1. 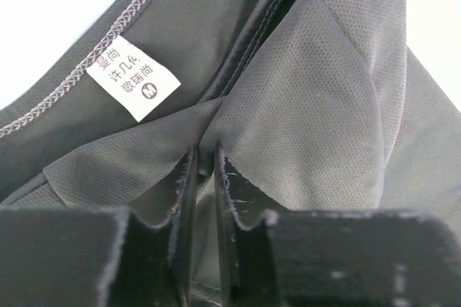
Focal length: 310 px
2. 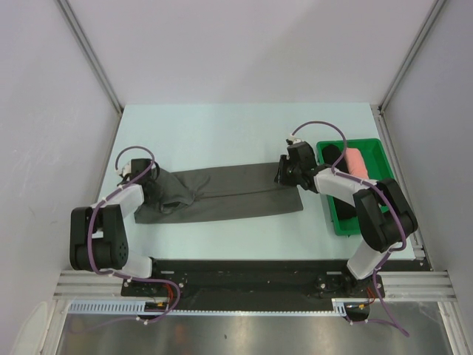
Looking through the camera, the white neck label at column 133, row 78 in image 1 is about 5 inches away.
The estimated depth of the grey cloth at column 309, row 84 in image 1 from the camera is 5 inches.
